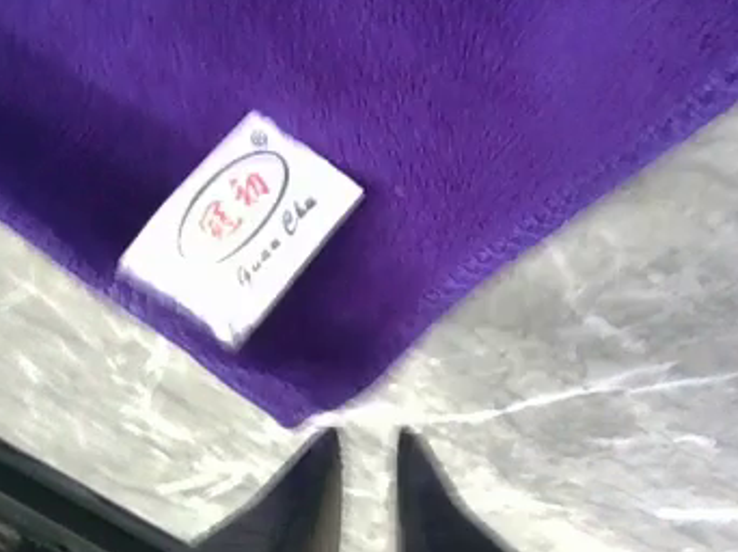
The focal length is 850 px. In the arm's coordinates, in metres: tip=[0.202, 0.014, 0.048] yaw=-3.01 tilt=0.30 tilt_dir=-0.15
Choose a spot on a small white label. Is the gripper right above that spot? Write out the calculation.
Small white label: pixel (262, 203)
Spot straight below the gripper: (419, 322)
Error right in the picture ≈ -0.028 m
Error up in the picture ≈ 0.028 m
Picture right, in the arm's axes = (cos(yaw), sin(yaw)) = (cos(-3.01), sin(-3.01)) = (-0.991, -0.131)
Picture up, in the arm's axes = (-sin(yaw), cos(yaw)) = (0.131, -0.991)
Move = error right × picture right + error up × picture up = -0.028 × (-0.991, -0.131) + 0.028 × (0.131, -0.991) = (0.031, -0.024) m
Goal = tip + move = (0.202, 0.014) + (0.031, -0.024) = (0.233, -0.010) m
Distance to move = √(0.031² + (-0.024)²) = 0.039 m
Lined up (within 0.02 m)? 0.039 ≥ 0.02, so no
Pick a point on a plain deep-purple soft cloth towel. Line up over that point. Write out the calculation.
Plain deep-purple soft cloth towel: pixel (488, 16)
Spot straight below the gripper: (419, 322)
Error right in the picture ≈ 0.009 m
Error up in the picture ≈ 0.063 m
Picture right, in the arm's axes = (cos(yaw), sin(yaw)) = (cos(-3.01), sin(-3.01)) = (-0.991, -0.131)
Picture up, in the arm's axes = (-sin(yaw), cos(yaw)) = (0.131, -0.991)
Move = error right × picture right + error up × picture up = 0.009 × (-0.991, -0.131) + 0.063 × (0.131, -0.991) = (-0.001, -0.064) m
Goal = tip + move = (0.202, 0.014) + (-0.001, -0.064) = (0.201, -0.050) m
Distance to move = √((-0.001)² + (-0.064)²) = 0.064 m
Lined up before the move (within 0.02 m)? 0.064 ≥ 0.02, so no
